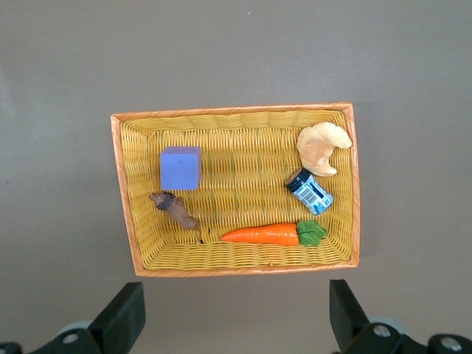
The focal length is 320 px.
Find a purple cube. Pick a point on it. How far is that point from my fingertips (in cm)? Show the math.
Where the fingertips would meet: pixel (238, 285), depth ≈ 16.4 cm
Purple cube: pixel (180, 161), depth ≈ 51.4 cm
Forward = object depth − fingertip depth = 51.4 − 16.4 = 35.0 cm
Right of the fingertips ≈ -11.8 cm
Down from the fingertips ≈ -7.4 cm
Total distance = √(forward² + right² + down²) = √(35.0² + (-11.8)² + (-7.4)²) = 37.7 cm
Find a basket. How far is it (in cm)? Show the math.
Pixel: (246, 144)
Edges: (122, 197), (358, 184)
Span in the image = √((358 − 122)² + (197 − 184)²) = 236 px
True span ≈ 39.2 cm
Distance = focal length × true span ÷ span in the image = 320 × 39.2 ÷ 236 = 53.2 cm
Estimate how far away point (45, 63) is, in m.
0.56
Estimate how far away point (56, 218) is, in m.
0.60
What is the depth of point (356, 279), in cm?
61.5
